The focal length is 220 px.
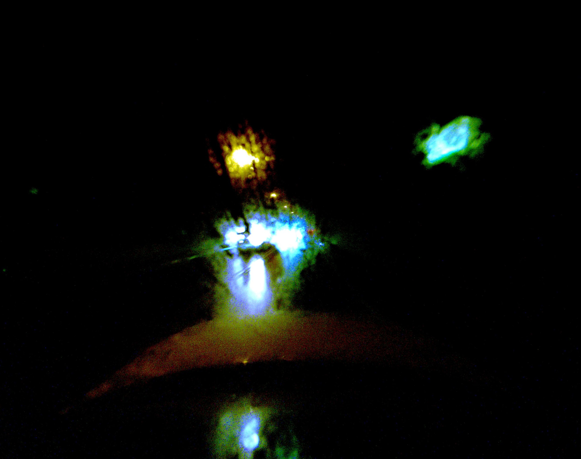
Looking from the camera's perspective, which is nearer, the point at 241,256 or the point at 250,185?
the point at 241,256

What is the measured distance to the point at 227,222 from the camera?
844 inches

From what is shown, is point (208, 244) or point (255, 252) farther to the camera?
point (208, 244)

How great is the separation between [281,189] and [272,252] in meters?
6.32

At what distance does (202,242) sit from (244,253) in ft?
10.6

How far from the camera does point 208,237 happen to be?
56.8ft

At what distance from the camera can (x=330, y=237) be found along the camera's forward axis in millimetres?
24257

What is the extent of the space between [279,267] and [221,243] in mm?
11922

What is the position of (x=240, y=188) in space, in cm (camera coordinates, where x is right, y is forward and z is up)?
(-442, 1789, 325)

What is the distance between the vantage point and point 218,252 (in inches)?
595

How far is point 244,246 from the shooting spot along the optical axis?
52.3 feet

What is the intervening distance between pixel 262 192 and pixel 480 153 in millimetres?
17804

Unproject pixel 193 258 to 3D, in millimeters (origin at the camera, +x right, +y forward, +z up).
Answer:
(-5494, 11789, -1606)

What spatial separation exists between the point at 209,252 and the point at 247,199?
10.2m

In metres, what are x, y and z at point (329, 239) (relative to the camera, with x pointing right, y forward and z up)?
(3.88, 24.17, -1.28)

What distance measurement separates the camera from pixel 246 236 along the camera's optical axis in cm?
1614

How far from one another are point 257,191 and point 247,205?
7467 mm

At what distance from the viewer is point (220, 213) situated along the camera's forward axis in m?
19.7

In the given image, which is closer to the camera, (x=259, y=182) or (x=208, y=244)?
(x=259, y=182)

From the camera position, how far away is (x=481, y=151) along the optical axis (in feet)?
11.9

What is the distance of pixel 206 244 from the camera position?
55.7 ft
